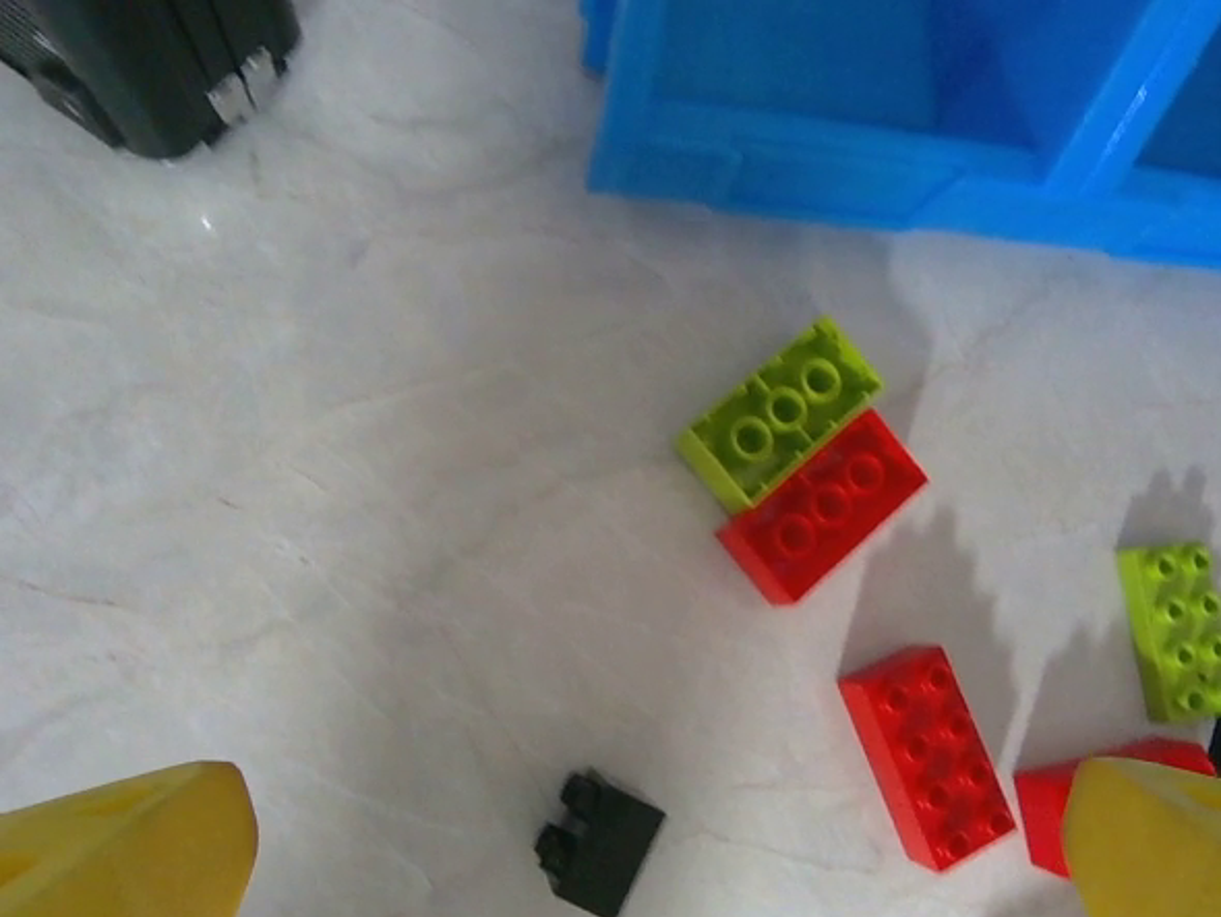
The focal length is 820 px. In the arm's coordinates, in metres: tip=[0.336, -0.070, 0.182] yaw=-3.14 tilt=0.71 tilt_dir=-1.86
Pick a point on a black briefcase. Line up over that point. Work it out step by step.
Black briefcase: pixel (158, 77)
Where the gripper would land: (525, 730)
Error right in the picture ≈ -0.103 m
Error up in the picture ≈ 0.162 m
Picture right, in the arm's axes = (cos(yaw), sin(yaw)) = (cos(-3.14), sin(-3.14)) = (-1.000, -0.002)
Picture up, in the arm's axes = (-sin(yaw), cos(yaw)) = (0.002, -1.000)
Move = error right · picture right + error up · picture up = -0.103 · (-1.000, -0.002) + 0.162 · (0.002, -1.000) = (0.103, -0.162) m
Target = tip + move = (0.336, -0.070) + (0.103, -0.162) = (0.439, -0.232) m
Distance to move = √(0.103² + (-0.162)²) = 0.192 m
Lined up before moving (within 0.02 m)? 0.192 ≥ 0.02, so no
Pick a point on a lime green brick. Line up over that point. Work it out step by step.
Lime green brick: pixel (816, 383)
Where the gripper would land: (525, 730)
Error right in the picture ≈ 0.090 m
Error up in the picture ≈ 0.110 m
Picture right, in the arm's axes = (cos(yaw), sin(yaw)) = (cos(-3.14), sin(-3.14)) = (-1.000, -0.002)
Picture up, in the arm's axes = (-sin(yaw), cos(yaw)) = (0.002, -1.000)
Move = error right · picture right + error up · picture up = 0.090 · (-1.000, -0.002) + 0.110 · (0.002, -1.000) = (-0.090, -0.110) m
Target = tip + move = (0.336, -0.070) + (-0.090, -0.110) = (0.246, -0.180) m
Distance to move = √((-0.090)² + (-0.110)²) = 0.142 m
Lined up before moving (within 0.02 m)? 0.142 ≥ 0.02, so no
